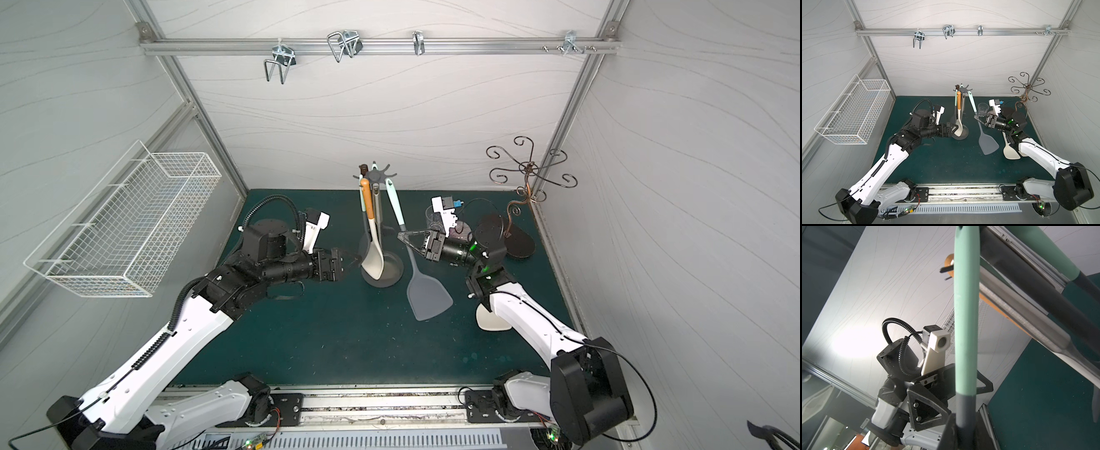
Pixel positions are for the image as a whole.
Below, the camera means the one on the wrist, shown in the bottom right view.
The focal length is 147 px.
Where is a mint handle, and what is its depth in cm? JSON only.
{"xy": [966, 323], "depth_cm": 6.9}
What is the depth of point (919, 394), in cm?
22.7
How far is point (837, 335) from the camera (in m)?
0.741
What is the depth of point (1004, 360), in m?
0.774
